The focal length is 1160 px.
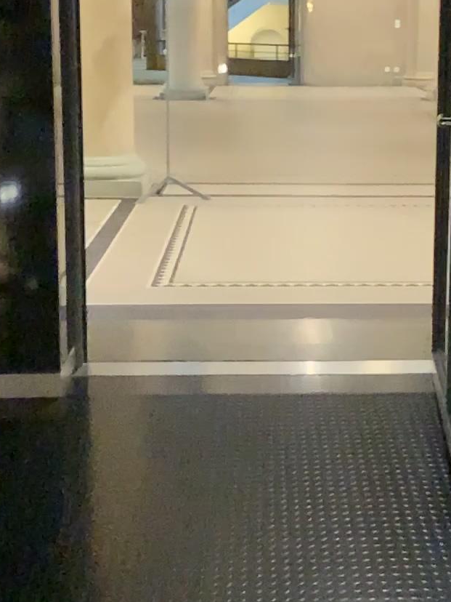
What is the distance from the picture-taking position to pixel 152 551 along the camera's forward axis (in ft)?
10.1

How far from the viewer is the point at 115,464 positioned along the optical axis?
360 centimetres

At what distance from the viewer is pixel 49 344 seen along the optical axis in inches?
162

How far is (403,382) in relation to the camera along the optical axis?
14.1ft

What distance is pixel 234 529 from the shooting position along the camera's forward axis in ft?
10.4

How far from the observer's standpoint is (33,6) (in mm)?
3822

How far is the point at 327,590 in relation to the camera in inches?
113

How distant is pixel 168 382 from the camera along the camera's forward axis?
4.34 meters
